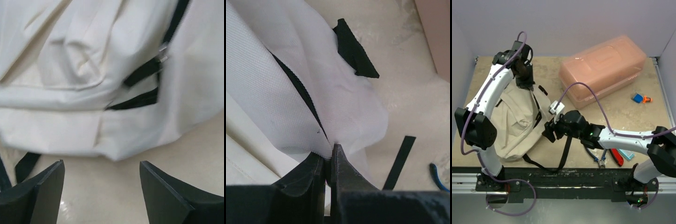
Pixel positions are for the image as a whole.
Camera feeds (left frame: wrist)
I want to know how far the bag seen at 100,84 is from the camera. Round it. Answer in a sentence.
Its depth is about 21cm.
